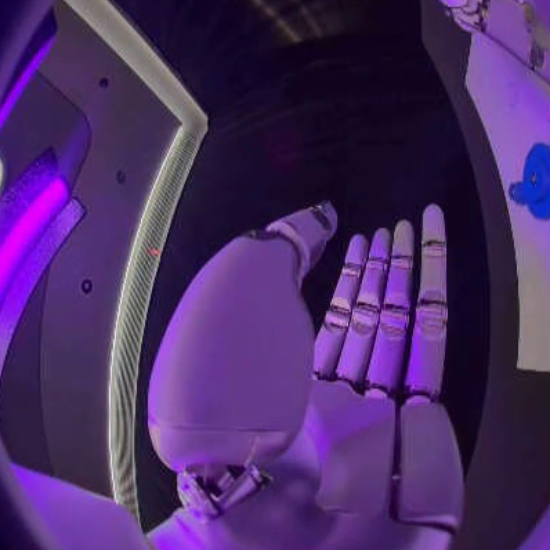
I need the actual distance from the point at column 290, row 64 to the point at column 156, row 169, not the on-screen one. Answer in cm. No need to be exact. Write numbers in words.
One hundred twenty-two centimetres

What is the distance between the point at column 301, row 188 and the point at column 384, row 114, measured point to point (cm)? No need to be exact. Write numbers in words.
Forty-six centimetres

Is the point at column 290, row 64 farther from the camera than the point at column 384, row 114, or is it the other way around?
The point at column 290, row 64

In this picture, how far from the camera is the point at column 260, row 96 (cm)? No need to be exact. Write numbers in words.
One hundred fifteen centimetres

